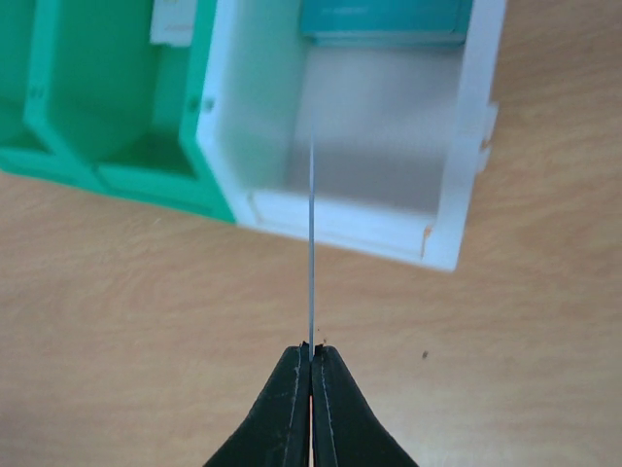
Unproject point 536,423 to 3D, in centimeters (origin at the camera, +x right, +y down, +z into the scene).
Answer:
(11.5, 9.7, 19.0)

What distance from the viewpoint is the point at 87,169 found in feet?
0.802

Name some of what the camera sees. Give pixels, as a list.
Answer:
- teal credit card [311, 253]

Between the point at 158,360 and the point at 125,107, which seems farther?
the point at 158,360

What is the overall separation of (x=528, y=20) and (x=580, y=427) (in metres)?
0.202

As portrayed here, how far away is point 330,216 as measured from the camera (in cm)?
18.7

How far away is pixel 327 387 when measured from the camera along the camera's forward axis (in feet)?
0.235

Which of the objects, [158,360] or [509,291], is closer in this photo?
[509,291]

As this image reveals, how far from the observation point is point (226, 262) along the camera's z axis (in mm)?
264

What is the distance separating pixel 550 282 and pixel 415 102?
4.57 inches

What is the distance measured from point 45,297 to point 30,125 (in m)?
0.187

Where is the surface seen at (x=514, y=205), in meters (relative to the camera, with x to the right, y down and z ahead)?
(0.105, -0.013, 0.193)

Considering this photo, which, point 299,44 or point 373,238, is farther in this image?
point 299,44

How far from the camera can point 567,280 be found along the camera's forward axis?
18.4 centimetres

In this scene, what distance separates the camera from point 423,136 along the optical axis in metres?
0.209

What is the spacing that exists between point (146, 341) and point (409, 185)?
0.750ft

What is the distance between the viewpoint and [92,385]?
321mm

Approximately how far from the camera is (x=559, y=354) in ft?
0.609
